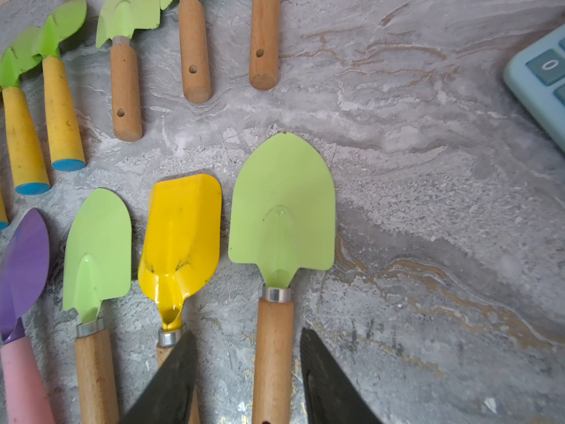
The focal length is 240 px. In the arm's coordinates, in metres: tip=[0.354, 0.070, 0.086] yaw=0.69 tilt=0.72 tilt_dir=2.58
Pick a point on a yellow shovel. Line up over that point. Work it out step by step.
Yellow shovel: pixel (181, 249)
Going straight down, the gripper lands at: (274, 318)
Offset right in the picture: about -0.065 m
Offset up in the picture: about 0.038 m
Picture right, in the arm's axes = (cos(yaw), sin(yaw)) = (cos(0.69), sin(0.69)) = (0.771, 0.637)
Picture up, in the arm's axes = (-sin(yaw), cos(yaw)) = (-0.637, 0.771)
Move = offset right * picture right + offset up * picture up = -0.065 * (0.771, 0.637) + 0.038 * (-0.637, 0.771) = (-0.074, -0.012) m
Goal = tip + move = (0.354, 0.070) + (-0.074, -0.012) = (0.280, 0.058) m
Distance to move = sqrt((-0.074)^2 + (-0.012)^2) = 0.075 m
Lined up before moving (within 0.02 m)? 0.075 >= 0.02, so no
